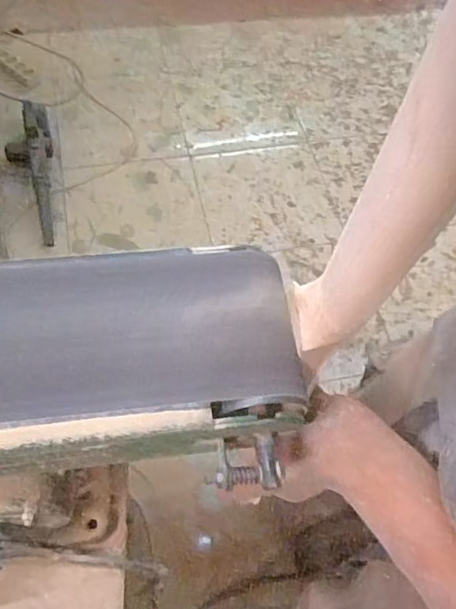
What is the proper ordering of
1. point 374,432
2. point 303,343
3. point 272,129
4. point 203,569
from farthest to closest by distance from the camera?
1. point 272,129
2. point 203,569
3. point 374,432
4. point 303,343

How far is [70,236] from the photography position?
1.484 m

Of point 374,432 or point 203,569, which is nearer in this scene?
point 374,432

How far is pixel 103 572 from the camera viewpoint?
1.644 feet

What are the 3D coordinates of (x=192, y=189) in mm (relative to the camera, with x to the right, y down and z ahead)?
(-107, -344, 1586)

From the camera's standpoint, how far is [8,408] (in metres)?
0.295

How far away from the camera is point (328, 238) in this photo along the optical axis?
1.560m

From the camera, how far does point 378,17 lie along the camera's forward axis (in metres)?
2.039

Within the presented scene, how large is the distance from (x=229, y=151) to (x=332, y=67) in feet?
1.832

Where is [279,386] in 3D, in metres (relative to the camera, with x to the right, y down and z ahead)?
(0.030, 0.048, 0.318)

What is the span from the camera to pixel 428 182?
0.640ft

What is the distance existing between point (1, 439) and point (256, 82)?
1760 mm

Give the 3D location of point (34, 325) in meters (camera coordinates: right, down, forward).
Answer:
(-0.113, 0.012, 0.313)

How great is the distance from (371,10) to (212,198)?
1.125m

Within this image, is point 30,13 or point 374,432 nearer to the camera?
point 374,432

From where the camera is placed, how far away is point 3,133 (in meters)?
1.557

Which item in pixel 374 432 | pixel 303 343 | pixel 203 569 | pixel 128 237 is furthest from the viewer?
pixel 128 237

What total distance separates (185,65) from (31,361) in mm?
1770

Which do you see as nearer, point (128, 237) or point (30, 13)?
point (128, 237)

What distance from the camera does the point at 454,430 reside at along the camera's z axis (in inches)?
13.76

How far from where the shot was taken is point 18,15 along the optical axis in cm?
185.2

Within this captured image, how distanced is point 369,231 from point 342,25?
80.61 inches

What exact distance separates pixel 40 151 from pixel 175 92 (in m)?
0.528
